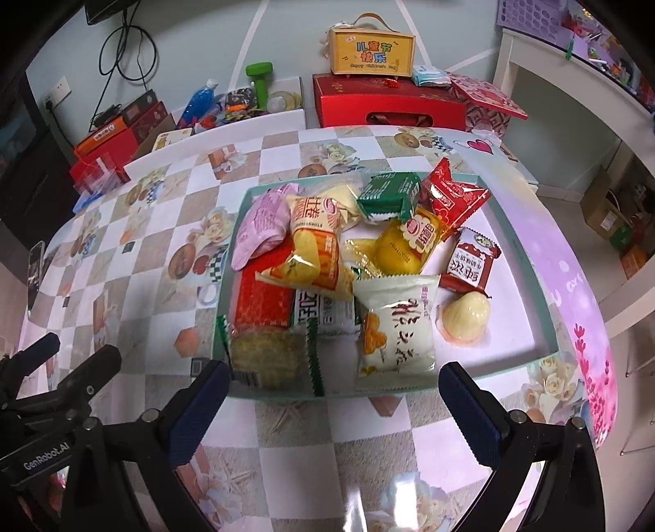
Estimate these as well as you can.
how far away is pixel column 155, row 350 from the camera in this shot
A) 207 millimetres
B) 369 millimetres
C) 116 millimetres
A) 207 millimetres
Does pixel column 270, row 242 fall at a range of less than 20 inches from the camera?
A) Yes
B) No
A) Yes
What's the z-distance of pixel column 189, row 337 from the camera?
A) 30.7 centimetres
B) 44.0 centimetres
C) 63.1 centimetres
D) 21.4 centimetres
D) 21.4 centimetres
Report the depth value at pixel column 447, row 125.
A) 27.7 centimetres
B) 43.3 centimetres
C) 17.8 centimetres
B) 43.3 centimetres
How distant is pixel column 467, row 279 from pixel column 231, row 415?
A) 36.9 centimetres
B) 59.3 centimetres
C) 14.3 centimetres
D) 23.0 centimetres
D) 23.0 centimetres
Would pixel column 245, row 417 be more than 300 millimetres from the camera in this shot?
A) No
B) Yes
A) No
